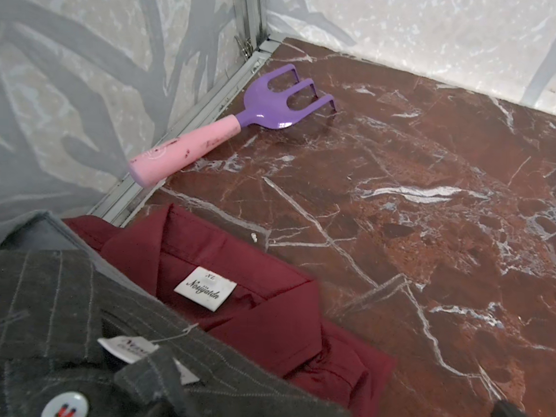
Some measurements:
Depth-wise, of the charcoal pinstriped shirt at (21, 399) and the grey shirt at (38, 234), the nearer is the charcoal pinstriped shirt.
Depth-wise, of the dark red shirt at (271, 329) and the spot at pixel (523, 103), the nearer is the dark red shirt at (271, 329).
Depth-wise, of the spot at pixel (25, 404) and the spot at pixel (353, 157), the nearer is the spot at pixel (25, 404).
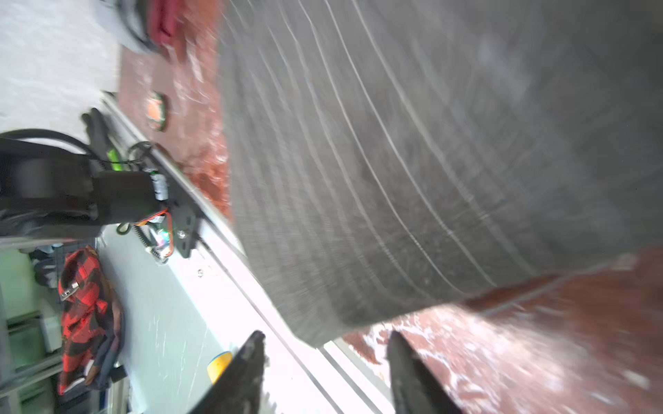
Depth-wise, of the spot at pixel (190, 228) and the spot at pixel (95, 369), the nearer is the spot at pixel (190, 228).
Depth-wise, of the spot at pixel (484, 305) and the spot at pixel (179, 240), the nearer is the spot at pixel (484, 305).
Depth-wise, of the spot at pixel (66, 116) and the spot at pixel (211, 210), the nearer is the spot at pixel (211, 210).
